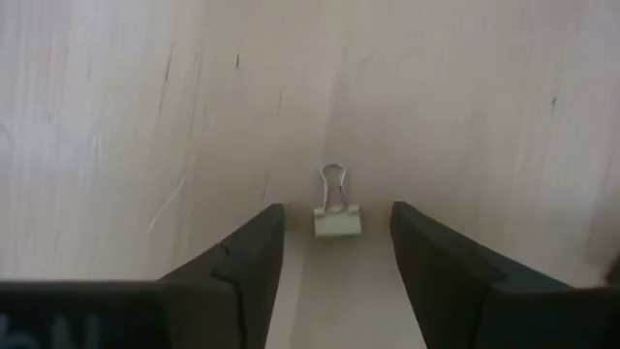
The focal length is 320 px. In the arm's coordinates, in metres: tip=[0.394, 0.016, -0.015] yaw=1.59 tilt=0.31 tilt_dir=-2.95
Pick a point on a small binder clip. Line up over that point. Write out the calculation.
Small binder clip: pixel (336, 218)
Where the gripper would land: (339, 227)
Error right in the image ≈ -0.001 m
Error up in the image ≈ 0.004 m
Image right, in the arm's axes = (cos(yaw), sin(yaw)) = (cos(1.59), sin(1.59)) = (-0.019, 1.000)
Image up, in the arm's axes = (-sin(yaw), cos(yaw)) = (-1.000, -0.019)
Move = error right * image right + error up * image up = -0.001 * (-0.019, 1.000) + 0.004 * (-1.000, -0.019) = (-0.004, -0.001) m
Target = tip + move = (0.394, 0.016) + (-0.004, -0.001) = (0.390, 0.015) m
Distance to move = sqrt((-0.004)^2 + (-0.001)^2) = 0.004 m
Lined up before moving (within 0.02 m)? 0.004 < 0.02, so yes
